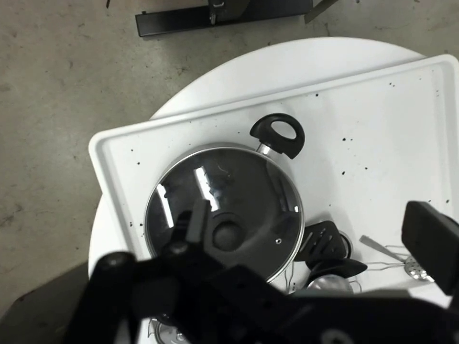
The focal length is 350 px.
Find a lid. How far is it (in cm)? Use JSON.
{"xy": [227, 175], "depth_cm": 58.6}
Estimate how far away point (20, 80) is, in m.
1.34
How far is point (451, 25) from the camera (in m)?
1.48
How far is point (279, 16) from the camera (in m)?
1.31
